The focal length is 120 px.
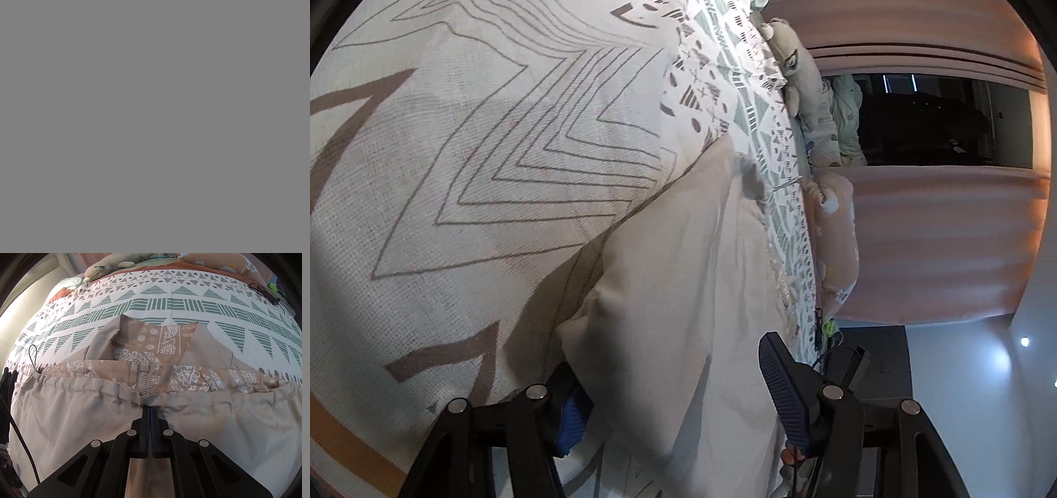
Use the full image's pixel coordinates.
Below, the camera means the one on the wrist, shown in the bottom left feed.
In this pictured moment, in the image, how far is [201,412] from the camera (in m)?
0.105

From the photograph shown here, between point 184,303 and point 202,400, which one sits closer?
point 202,400

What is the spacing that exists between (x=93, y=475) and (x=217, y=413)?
0.115 metres

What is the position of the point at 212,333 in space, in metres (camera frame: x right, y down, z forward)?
(0.111, -0.084, 0.179)

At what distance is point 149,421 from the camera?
9.6cm

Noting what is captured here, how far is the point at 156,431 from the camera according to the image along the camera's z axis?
0.264 feet

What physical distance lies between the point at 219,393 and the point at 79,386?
16.5 centimetres

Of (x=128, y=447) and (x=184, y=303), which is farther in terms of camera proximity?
(x=184, y=303)

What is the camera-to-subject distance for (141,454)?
0.206 ft

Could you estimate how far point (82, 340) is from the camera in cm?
22.7

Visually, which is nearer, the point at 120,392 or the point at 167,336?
the point at 120,392

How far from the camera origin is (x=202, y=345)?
0.427 feet

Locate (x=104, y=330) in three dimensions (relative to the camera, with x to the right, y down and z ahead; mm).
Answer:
(-66, -72, 151)

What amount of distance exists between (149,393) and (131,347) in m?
0.078

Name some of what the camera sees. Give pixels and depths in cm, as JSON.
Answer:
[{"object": "patterned bedspread", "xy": [170, 303], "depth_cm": 23.6}, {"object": "zipper", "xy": [144, 383], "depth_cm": 11.6}]

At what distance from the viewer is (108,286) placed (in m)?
0.363

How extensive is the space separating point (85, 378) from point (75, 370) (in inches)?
0.84

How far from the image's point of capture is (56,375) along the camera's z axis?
0.151 meters
